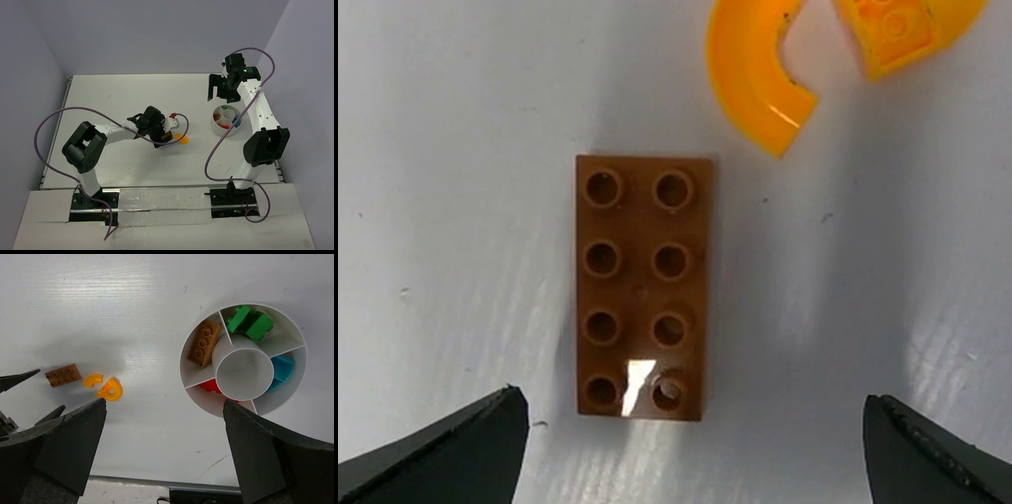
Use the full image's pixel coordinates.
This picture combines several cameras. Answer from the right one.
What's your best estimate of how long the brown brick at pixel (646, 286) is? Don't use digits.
six centimetres

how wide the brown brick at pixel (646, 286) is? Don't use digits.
three centimetres

